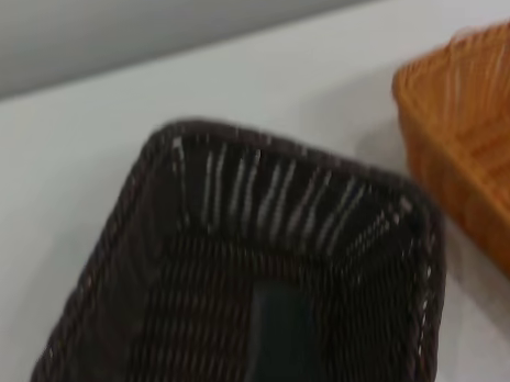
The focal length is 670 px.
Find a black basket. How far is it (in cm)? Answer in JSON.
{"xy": [225, 211], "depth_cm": 55.6}
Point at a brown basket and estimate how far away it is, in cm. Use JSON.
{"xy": [452, 93], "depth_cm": 62.5}
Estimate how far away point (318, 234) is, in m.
0.54
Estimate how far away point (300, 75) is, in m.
0.69
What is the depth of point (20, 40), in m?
0.68
